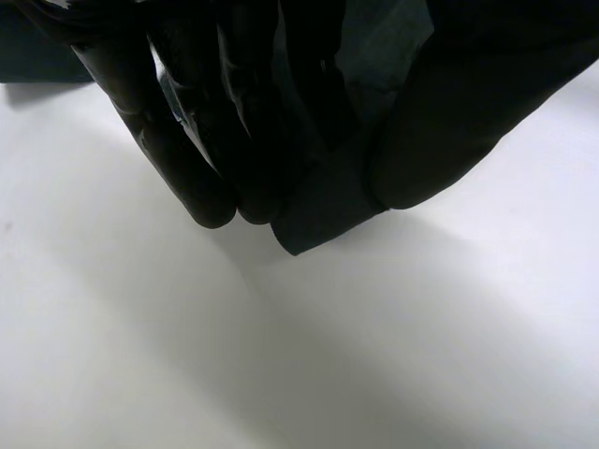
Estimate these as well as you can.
Nearer to camera: the spot at pixel column 543, row 166, or the spot at pixel column 561, row 411?
Answer: The spot at pixel column 561, row 411, I think.
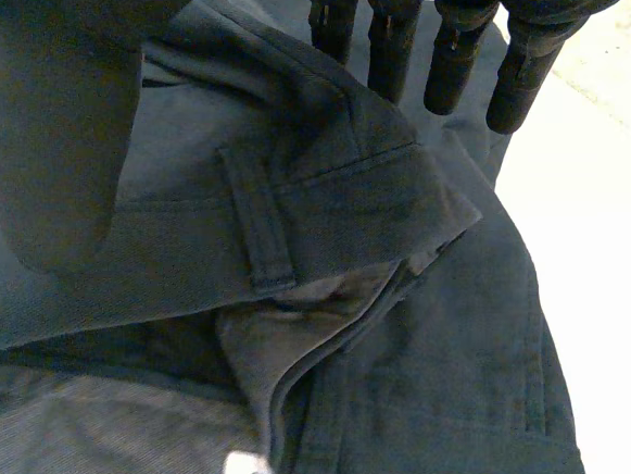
Nearer to camera: the spot at pixel column 618, row 173, or the spot at pixel column 583, row 32?
Answer: The spot at pixel column 618, row 173, I think.
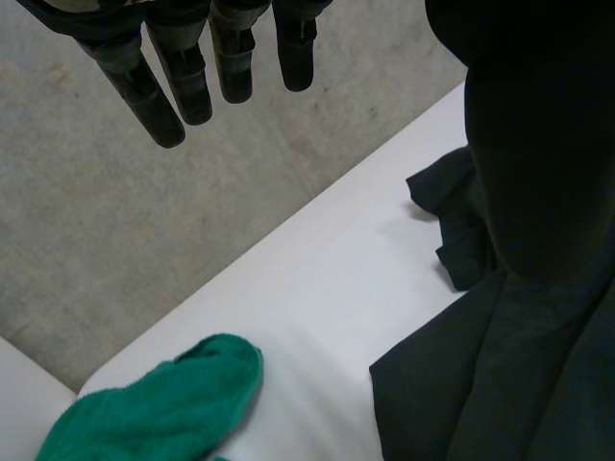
Nearer to camera: the spot at pixel column 38, row 24, or the spot at pixel column 177, row 260?
Answer: The spot at pixel column 38, row 24, I think.
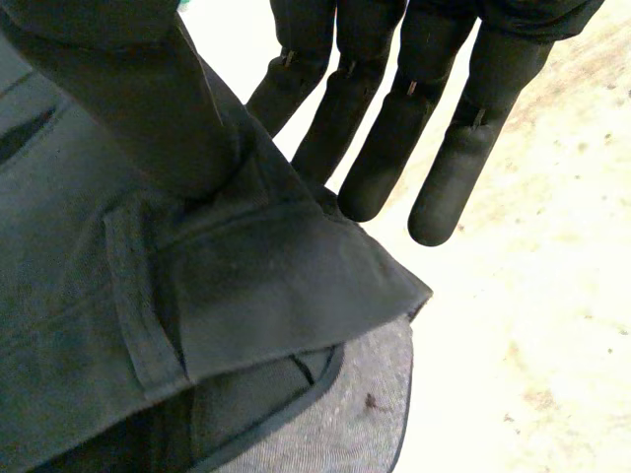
Nearer to camera: the spot at pixel column 620, row 162, or the spot at pixel column 492, row 158?
Answer: The spot at pixel column 620, row 162, I think.
